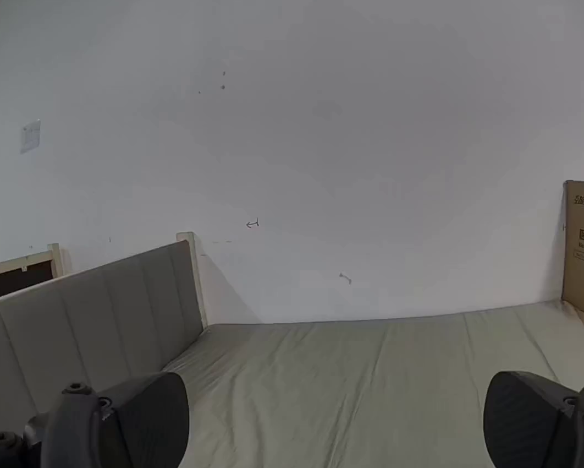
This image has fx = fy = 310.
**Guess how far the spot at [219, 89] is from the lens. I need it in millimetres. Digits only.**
1131

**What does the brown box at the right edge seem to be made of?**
It seems to be made of cardboard.

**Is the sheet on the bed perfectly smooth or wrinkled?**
The sheet is spread out over the bed with some wrinkles in it.

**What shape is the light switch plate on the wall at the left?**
It is roughly rectangular.

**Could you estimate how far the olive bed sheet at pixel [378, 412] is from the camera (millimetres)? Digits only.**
589

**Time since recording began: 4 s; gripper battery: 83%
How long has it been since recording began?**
4 s

